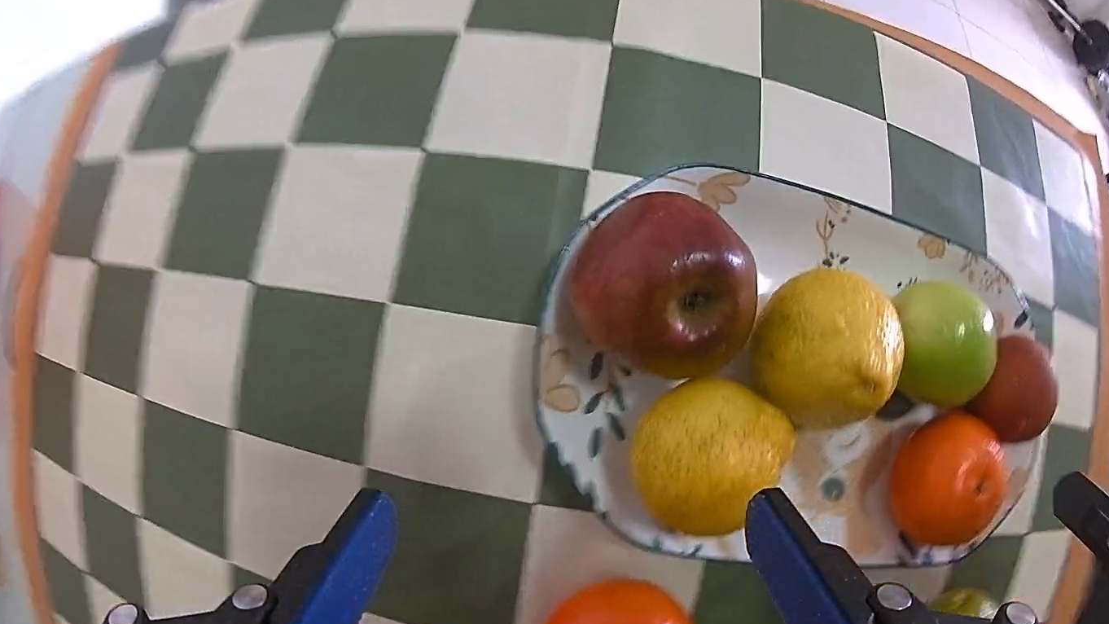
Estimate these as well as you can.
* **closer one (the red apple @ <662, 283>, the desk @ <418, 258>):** The red apple
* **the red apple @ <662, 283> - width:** 6 cm
